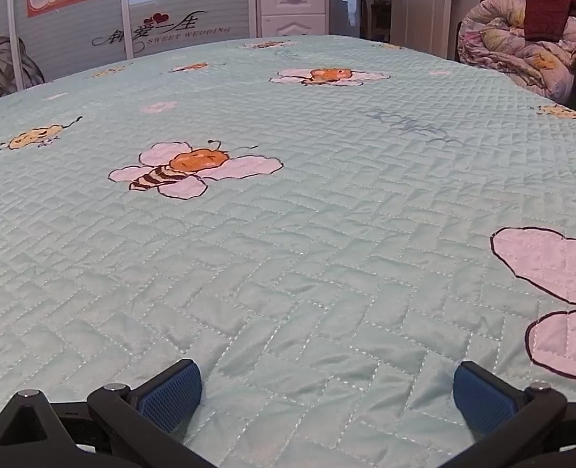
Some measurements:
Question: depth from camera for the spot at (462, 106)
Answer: In this image, the depth of the spot at (462, 106) is roughly 44.5 centimetres.

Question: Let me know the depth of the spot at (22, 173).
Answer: The depth of the spot at (22, 173) is 35.8 centimetres.

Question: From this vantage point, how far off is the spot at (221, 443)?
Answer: Seen from the camera, the spot at (221, 443) lies at a depth of 11.4 centimetres.

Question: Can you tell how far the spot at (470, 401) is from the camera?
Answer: Along the camera's viewing axis, the spot at (470, 401) is 10.9 centimetres out.

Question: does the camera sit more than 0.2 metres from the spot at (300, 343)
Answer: No

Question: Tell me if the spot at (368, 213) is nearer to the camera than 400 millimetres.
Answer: Yes

